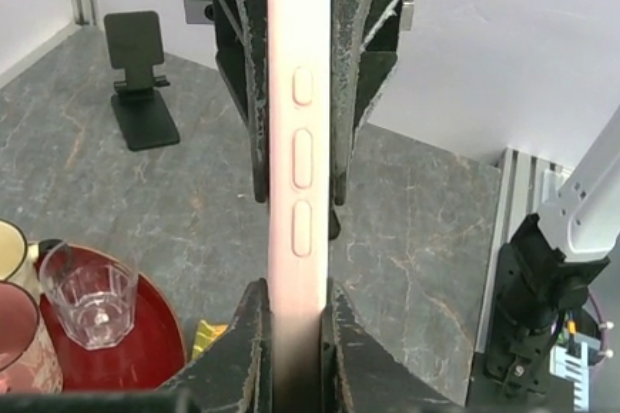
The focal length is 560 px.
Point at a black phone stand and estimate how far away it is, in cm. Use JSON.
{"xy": [134, 33], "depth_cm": 70.3}
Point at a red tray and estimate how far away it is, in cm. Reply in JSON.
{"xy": [150, 356], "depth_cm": 54.7}
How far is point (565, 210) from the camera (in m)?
0.519
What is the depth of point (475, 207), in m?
0.774
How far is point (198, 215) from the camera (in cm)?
68.2
